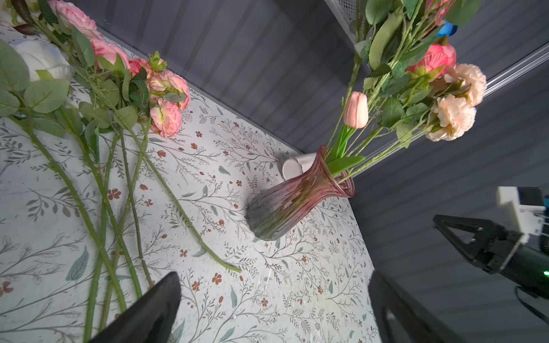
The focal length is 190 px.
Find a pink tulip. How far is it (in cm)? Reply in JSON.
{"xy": [355, 115], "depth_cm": 26.2}
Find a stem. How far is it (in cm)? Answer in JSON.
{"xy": [92, 297], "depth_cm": 21.3}
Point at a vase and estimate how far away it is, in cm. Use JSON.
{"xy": [279, 207], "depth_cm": 36.7}
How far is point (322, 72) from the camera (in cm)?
58.0
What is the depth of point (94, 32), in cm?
32.6
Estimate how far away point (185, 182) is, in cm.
36.7
